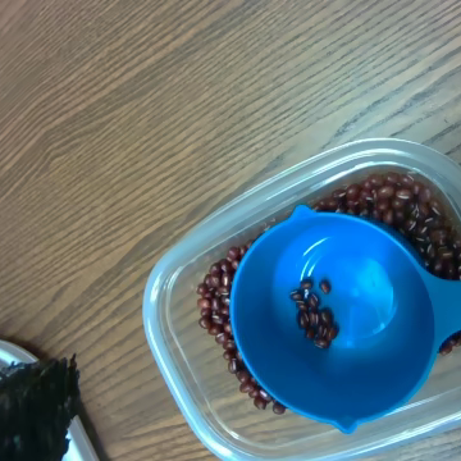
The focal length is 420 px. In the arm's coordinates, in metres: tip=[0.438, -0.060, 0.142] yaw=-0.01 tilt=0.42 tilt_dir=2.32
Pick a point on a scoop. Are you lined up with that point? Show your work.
Scoop: pixel (332, 319)
Spot straight below the gripper: (352, 270)
Offset right in the picture ≈ -0.010 m
Offset up in the picture ≈ -0.026 m
Picture right, in the arm's axes = (cos(yaw), sin(yaw)) = (cos(-0.01), sin(-0.01)) = (1.000, -0.010)
Picture up, in the arm's axes = (-sin(yaw), cos(yaw)) = (0.010, 1.000)
Move = offset right × picture right + offset up × picture up = -0.010 × (1.000, -0.010) + (-0.026) × (0.010, 1.000) = (-0.010, -0.026) m
Target = tip + move = (0.438, -0.060) + (-0.010, -0.026) = (0.428, -0.086) m
Distance to move = √((-0.010)² + (-0.026)²) = 0.028 m
Lined up (within 0.02 m)? 0.028 ≥ 0.02, so no
